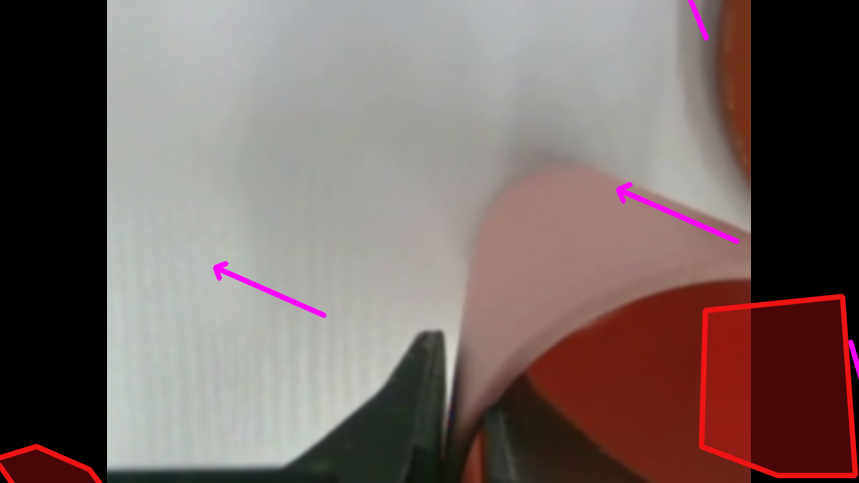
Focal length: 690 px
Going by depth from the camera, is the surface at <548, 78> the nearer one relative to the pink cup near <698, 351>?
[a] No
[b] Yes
[a] No
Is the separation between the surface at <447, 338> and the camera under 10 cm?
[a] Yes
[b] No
[b] No
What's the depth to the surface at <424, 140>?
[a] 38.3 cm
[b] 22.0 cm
[b] 22.0 cm
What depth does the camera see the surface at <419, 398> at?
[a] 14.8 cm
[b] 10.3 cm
[b] 10.3 cm
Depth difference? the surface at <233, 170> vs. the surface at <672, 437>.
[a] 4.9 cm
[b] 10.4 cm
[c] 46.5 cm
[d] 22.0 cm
[a] 4.9 cm
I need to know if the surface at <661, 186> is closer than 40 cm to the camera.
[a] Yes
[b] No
[a] Yes
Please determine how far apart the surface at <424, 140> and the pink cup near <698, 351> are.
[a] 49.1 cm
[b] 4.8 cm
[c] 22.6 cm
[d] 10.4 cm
[d] 10.4 cm
